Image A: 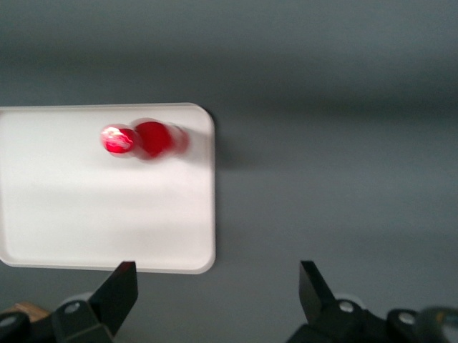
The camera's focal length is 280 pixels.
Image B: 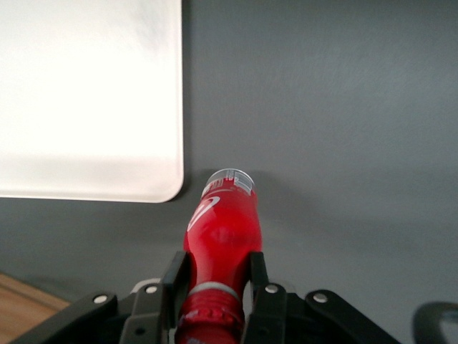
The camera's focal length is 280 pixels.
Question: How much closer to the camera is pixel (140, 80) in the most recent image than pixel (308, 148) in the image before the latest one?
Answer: 11 centimetres

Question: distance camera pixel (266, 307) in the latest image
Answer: 10 centimetres

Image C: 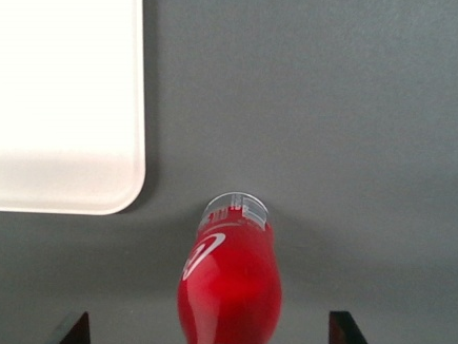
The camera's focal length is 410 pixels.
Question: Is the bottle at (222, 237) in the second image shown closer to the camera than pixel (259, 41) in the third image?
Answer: yes

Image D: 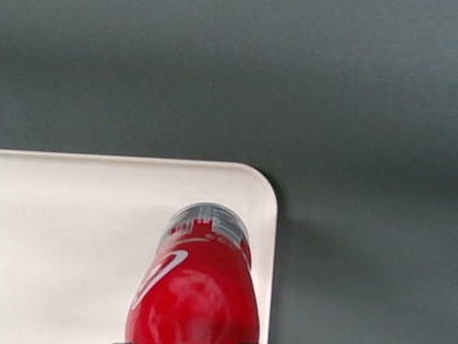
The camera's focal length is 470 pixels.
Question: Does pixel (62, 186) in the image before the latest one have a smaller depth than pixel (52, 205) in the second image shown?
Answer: yes

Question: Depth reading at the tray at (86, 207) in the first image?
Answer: 45 centimetres

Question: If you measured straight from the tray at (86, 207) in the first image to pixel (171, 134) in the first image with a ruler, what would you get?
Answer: 23 centimetres

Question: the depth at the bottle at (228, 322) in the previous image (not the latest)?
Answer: 15 centimetres

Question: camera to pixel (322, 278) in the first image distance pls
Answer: 11 centimetres

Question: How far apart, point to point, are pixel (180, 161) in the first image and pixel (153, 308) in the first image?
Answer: 25 centimetres

